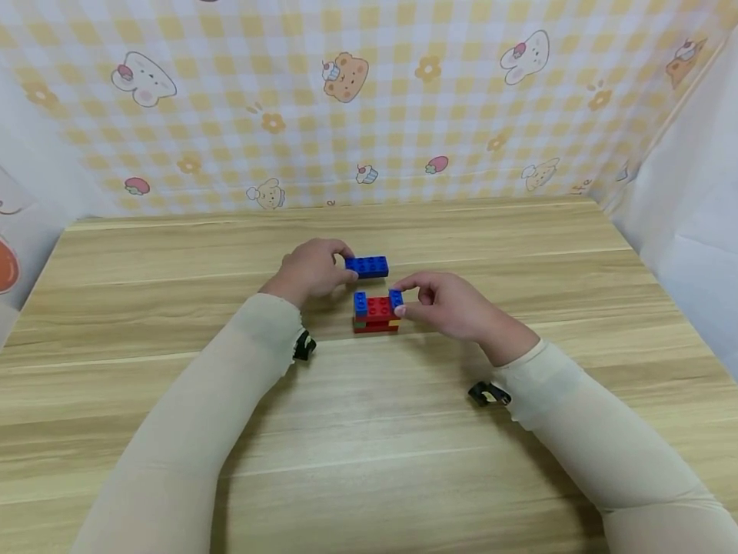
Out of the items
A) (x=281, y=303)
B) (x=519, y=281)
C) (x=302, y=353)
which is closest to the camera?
(x=281, y=303)

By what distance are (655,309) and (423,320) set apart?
1.322 ft

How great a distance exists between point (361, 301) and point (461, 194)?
36.7 cm

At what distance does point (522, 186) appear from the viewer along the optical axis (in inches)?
27.70

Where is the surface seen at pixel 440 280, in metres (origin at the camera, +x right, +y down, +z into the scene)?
(0.088, 0.004, 0.441)

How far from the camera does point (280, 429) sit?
0.435 meters

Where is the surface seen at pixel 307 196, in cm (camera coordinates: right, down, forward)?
(-11.4, -16.4, 65.8)

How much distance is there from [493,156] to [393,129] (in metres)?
0.190

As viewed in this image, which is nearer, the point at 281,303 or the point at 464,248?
the point at 281,303

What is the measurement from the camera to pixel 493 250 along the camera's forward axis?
2.025ft

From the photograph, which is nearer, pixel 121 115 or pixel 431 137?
pixel 121 115

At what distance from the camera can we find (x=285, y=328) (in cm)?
40.0

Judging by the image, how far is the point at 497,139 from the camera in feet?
1.980

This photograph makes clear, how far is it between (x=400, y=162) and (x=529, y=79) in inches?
8.89

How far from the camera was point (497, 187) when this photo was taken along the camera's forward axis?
2.291 feet

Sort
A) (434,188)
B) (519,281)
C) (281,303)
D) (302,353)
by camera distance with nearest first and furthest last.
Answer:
(281,303) < (302,353) < (519,281) < (434,188)

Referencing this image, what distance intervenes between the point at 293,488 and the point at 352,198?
511mm

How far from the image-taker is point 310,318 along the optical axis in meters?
0.530

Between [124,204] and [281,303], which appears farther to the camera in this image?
[124,204]

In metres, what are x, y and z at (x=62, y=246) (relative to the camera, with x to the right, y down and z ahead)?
(-0.510, -0.057, 0.584)

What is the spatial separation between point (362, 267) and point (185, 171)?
0.338 m

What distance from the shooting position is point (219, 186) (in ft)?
1.998

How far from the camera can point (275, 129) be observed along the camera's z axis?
1.752 ft
